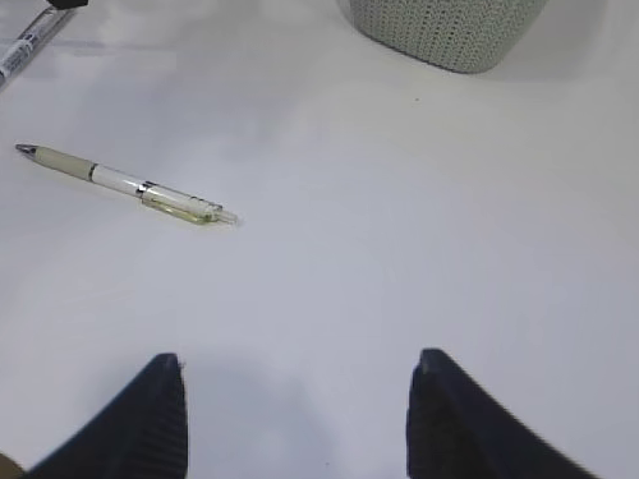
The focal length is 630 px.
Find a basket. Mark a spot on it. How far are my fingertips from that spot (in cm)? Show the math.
Where the fingertips would meet: at (295, 369), depth ≈ 12.1 cm
Basket: at (459, 15), depth ≈ 43.1 cm
Forward = object depth - fingertip depth = 43.1 - 12.1 = 31.0 cm
Right of the fingertips ≈ 10.9 cm
Down from the fingertips ≈ -17.7 cm
Straight-line distance = √(forward² + right² + down²) = √(31.0² + 10.9² + (-17.7)²) = 37.3 cm
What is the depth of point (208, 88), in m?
0.45
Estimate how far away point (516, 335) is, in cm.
36.5
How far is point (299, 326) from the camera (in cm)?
35.6
